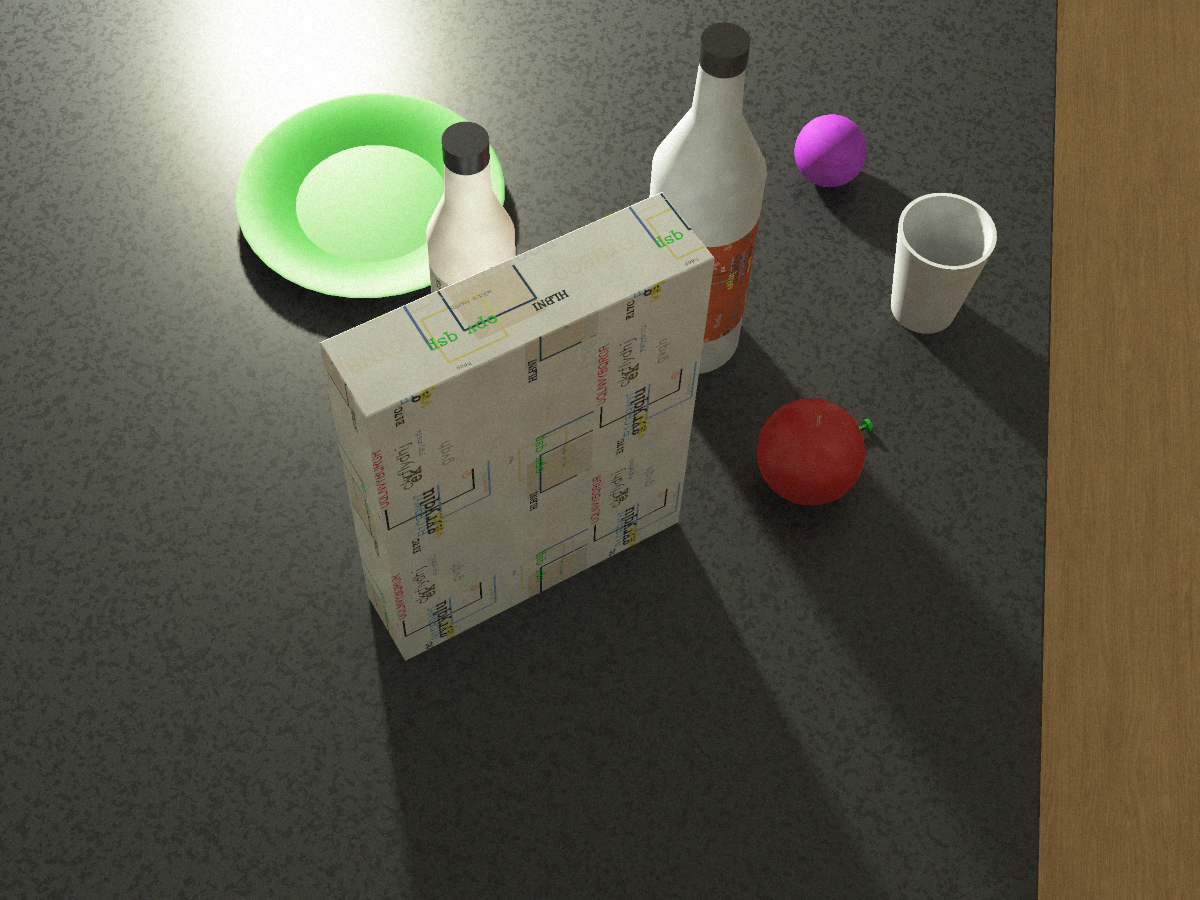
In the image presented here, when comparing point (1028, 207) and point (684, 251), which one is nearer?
point (684, 251)

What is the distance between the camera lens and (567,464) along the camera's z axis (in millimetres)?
1029

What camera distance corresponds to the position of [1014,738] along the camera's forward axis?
1.107 metres

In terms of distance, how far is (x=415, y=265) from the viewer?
1.285 metres

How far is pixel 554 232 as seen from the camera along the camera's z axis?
1.320 m

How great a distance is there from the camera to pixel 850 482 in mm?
1160

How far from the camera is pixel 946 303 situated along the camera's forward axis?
123.9cm

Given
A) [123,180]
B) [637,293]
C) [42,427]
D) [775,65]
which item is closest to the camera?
[637,293]

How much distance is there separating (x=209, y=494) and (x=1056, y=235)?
1.490 metres

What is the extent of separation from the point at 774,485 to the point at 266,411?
0.371 metres

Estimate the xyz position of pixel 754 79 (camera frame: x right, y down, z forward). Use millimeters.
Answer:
(130, -311, 1413)

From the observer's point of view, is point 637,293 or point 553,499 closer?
point 637,293

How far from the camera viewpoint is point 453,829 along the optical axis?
3.488ft

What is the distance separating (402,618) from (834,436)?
1.040 feet

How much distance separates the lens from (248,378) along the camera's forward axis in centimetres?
123.9

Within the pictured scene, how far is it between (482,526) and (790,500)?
0.248 meters

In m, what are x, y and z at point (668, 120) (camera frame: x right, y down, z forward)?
(0.056, -0.271, 1.386)
